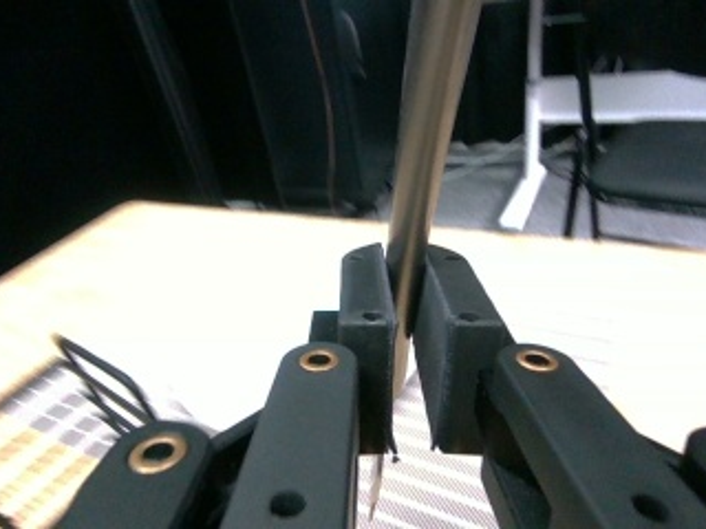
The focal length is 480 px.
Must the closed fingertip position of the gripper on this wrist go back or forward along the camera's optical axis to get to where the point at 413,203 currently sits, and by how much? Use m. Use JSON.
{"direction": "back", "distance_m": 0.025}

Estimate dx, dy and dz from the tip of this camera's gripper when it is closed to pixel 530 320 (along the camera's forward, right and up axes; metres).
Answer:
(0.260, 0.129, -0.037)

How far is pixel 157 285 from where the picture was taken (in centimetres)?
51.2

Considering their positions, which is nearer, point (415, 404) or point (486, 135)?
point (415, 404)

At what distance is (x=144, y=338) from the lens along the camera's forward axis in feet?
1.429

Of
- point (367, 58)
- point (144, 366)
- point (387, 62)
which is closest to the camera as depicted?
point (144, 366)

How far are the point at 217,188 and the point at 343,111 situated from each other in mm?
501

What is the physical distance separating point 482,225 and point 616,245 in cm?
124.5

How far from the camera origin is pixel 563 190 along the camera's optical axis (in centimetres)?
176.8

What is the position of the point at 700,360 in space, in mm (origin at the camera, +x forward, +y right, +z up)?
(314, 229, -63)

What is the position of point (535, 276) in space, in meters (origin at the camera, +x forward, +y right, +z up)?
(0.416, 0.158, -0.010)

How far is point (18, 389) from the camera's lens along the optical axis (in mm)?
406

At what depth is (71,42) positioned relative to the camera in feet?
3.835

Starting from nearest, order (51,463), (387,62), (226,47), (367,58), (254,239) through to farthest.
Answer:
(51,463)
(254,239)
(226,47)
(367,58)
(387,62)

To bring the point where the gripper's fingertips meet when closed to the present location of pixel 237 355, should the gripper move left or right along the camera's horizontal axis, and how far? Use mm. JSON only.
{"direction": "left", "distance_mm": 102}

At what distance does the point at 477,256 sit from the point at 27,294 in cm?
49.9

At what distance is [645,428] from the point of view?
280 millimetres

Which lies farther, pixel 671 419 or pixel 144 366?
pixel 144 366

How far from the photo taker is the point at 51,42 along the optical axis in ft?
3.687

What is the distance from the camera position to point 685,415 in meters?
0.283

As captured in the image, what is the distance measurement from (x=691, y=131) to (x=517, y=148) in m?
1.059

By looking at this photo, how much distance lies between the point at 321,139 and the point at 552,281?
1.258m

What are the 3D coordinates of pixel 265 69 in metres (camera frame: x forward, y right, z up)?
(1.413, -0.257, 0.578)

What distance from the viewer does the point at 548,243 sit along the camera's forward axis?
0.455 m

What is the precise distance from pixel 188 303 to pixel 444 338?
0.432 meters

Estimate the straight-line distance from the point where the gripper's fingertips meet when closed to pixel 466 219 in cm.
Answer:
165.9

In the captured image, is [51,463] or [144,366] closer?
[51,463]
